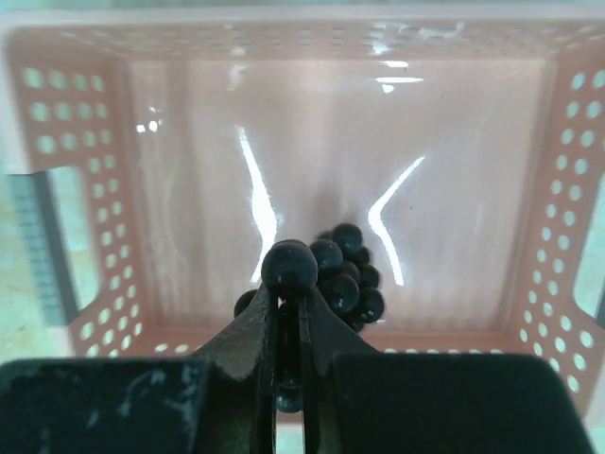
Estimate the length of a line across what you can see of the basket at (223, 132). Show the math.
Actual size ≈ 29.3 cm
Edges: (19, 214), (591, 214)
Apparent size = 591 − 19 = 572 px
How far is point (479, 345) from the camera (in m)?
0.264
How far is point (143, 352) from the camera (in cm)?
25.6
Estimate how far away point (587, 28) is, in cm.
16.5
